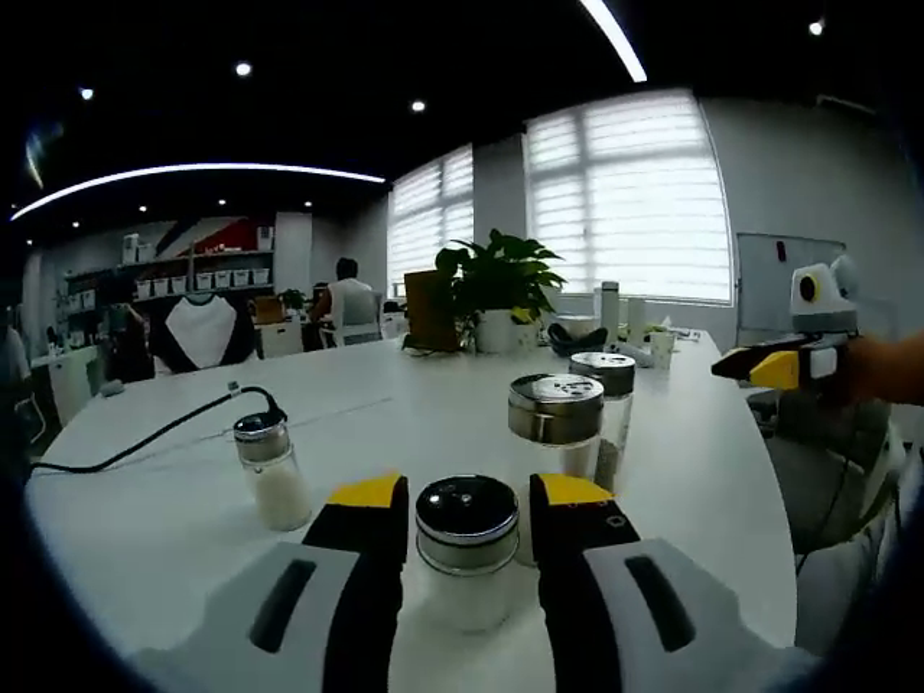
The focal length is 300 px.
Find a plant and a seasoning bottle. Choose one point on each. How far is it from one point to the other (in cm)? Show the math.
Plant: pixel (506, 275), depth ≈ 84.0 cm
Seasoning bottle: pixel (467, 513), depth ≈ 10.2 cm
Difference in the image plane ≈ 27.3 cm
Depth difference = 84.0 − 10.2 = 73.8 cm
Straight-line distance = √(difference in the image plane² + depth difference²) = √(27.3² + 73.8²) = 78.7 cm
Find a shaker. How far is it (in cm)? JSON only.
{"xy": [262, 436], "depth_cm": 16.1}
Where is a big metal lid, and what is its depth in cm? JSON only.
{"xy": [553, 410], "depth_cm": 13.8}
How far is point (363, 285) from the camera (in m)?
2.572
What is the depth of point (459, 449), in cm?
32.6
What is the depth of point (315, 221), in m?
4.553
